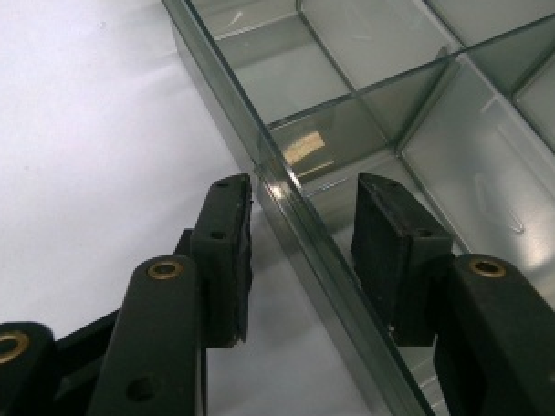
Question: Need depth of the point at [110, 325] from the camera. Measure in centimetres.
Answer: 6 centimetres

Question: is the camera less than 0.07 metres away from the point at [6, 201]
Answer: no

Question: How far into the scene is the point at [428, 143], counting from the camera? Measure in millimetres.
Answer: 108 millimetres

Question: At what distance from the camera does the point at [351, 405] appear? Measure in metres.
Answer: 0.10 metres

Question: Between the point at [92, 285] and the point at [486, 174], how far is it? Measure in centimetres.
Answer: 10 centimetres

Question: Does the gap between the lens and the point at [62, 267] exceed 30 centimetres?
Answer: no

